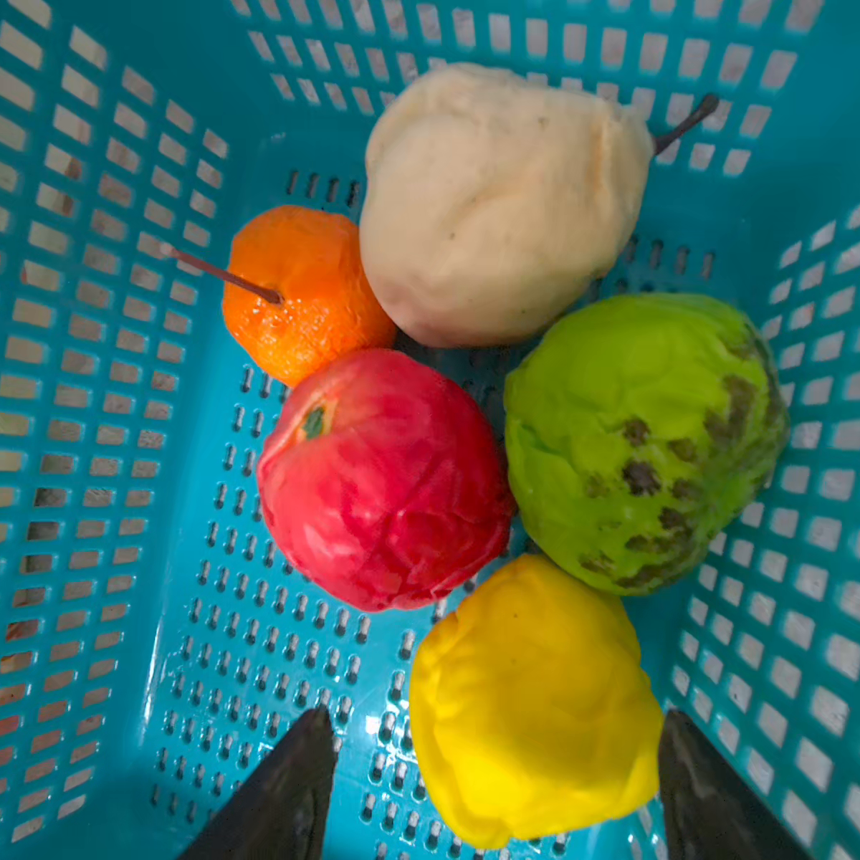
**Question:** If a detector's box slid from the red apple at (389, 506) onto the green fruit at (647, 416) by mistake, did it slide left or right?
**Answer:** right

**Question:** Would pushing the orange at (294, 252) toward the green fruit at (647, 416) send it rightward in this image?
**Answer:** yes

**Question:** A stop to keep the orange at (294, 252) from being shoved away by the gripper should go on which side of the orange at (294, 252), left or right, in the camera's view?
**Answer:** left

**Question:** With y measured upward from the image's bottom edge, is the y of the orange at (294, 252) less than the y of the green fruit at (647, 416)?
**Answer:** no

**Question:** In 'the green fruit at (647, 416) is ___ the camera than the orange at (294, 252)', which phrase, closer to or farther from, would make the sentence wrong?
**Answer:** farther from

